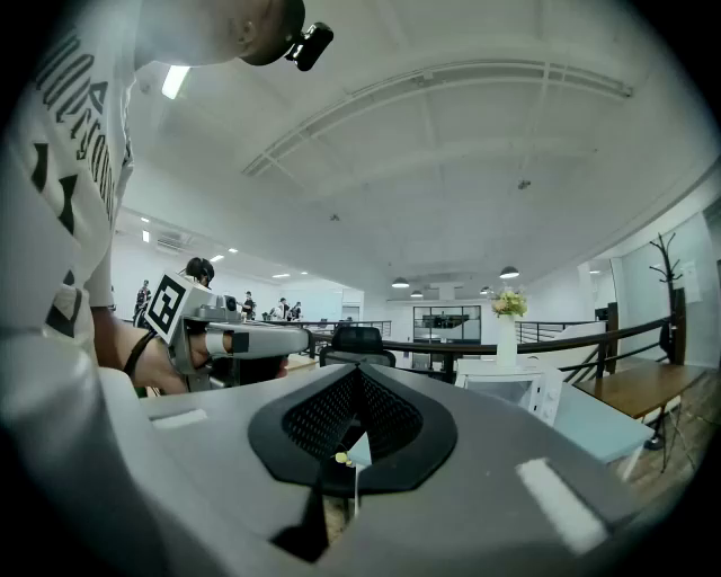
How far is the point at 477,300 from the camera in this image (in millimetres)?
6074

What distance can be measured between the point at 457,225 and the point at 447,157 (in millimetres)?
1926

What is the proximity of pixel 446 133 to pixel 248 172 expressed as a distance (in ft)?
9.92

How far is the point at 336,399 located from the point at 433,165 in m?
3.15

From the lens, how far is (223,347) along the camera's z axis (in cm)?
13.4

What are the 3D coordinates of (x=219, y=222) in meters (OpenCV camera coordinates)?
(-2.279, -0.947, 2.203)

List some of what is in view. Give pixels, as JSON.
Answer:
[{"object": "microwave", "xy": [512, 389]}]

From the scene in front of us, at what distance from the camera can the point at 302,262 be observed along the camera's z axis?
3.60 meters

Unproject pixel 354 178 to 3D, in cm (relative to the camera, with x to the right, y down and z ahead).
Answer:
(-11.2, -177.9, 269.4)

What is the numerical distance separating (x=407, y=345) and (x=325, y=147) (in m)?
2.73

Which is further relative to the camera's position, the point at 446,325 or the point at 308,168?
the point at 446,325

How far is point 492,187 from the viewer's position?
2419 mm

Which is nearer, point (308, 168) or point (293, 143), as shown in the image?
point (293, 143)

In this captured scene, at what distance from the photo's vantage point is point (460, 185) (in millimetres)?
2578

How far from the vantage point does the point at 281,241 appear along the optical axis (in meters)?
3.10

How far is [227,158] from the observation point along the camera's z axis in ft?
6.01

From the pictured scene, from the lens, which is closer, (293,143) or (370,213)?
(293,143)

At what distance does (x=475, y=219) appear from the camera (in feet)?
10.90
